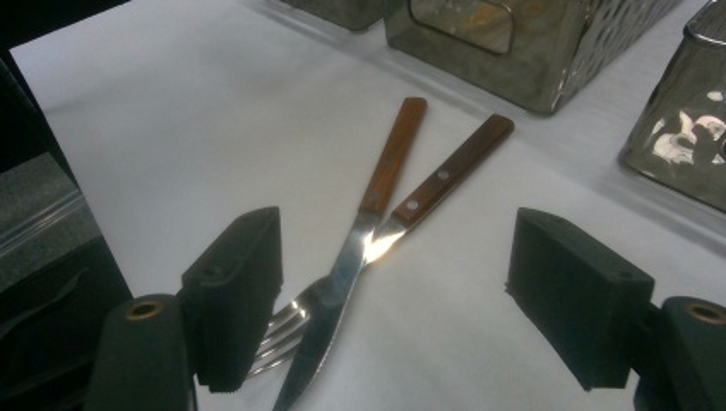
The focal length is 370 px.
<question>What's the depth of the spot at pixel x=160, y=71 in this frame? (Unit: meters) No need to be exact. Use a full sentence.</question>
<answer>The spot at pixel x=160, y=71 is at a depth of 0.33m.</answer>
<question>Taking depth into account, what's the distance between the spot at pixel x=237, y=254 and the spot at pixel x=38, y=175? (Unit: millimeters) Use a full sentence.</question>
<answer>The straight-line distance between the spot at pixel x=237, y=254 and the spot at pixel x=38, y=175 is 1565mm.</answer>
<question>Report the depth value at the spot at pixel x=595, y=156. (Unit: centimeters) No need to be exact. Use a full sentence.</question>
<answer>The spot at pixel x=595, y=156 sits 21cm from the camera.</answer>
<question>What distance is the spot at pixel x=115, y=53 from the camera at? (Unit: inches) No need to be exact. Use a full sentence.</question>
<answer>In camera coordinates, the spot at pixel x=115, y=53 has a depth of 14in.</answer>
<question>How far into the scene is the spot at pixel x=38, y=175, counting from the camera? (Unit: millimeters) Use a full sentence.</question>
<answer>The z-distance from the camera to the spot at pixel x=38, y=175 is 1229mm.</answer>
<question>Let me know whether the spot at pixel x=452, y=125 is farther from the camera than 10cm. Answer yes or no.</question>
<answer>Yes.</answer>
